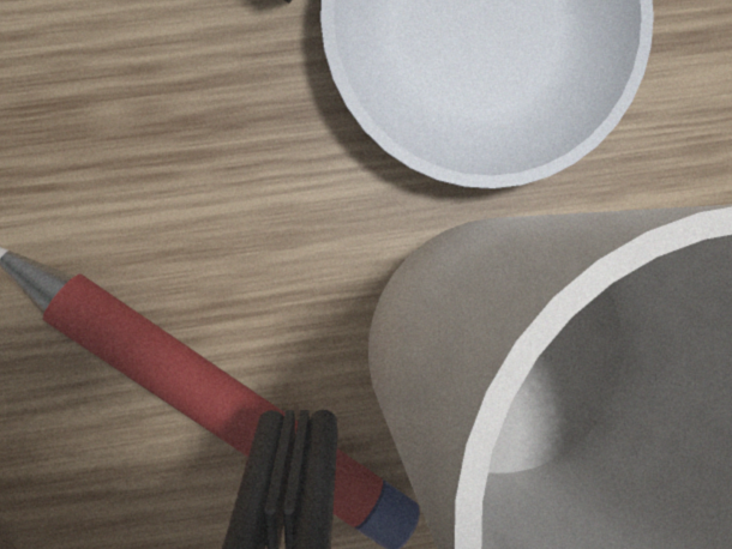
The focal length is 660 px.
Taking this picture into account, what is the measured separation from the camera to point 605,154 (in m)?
0.18

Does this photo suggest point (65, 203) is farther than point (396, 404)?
Yes

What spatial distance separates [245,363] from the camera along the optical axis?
17.3 cm

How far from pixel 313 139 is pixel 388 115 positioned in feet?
0.07

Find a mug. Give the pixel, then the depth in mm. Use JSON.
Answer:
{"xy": [592, 405], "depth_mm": 178}

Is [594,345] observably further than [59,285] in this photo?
Yes

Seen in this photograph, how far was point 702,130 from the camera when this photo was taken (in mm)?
179

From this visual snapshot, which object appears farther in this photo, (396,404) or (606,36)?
(606,36)

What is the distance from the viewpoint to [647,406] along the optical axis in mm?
161

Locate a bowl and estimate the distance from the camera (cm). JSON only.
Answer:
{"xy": [487, 72], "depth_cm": 16.9}

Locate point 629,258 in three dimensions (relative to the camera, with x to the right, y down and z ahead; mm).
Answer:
(29, -2, 71)

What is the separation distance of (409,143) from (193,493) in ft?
0.35

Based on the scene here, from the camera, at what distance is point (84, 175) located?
0.544 ft

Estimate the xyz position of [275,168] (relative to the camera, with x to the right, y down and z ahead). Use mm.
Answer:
(-24, -28, 170)

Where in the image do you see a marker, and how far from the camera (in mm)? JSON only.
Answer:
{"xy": [193, 385], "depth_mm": 158}

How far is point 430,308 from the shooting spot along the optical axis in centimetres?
11.5

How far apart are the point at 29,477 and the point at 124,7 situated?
0.12 meters

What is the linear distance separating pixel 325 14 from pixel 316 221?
51 millimetres

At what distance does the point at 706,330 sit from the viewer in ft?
0.45

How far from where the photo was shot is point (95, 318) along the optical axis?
155 mm
